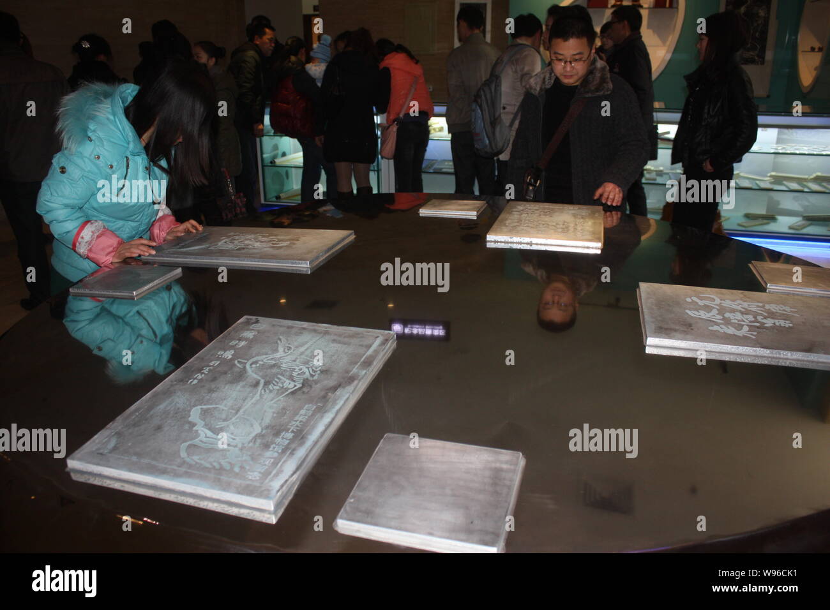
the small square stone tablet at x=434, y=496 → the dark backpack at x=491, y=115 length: 2.35 metres
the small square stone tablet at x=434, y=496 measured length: 0.24 metres
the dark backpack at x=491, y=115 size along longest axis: 0.49 metres
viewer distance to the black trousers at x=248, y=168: 4.00 metres
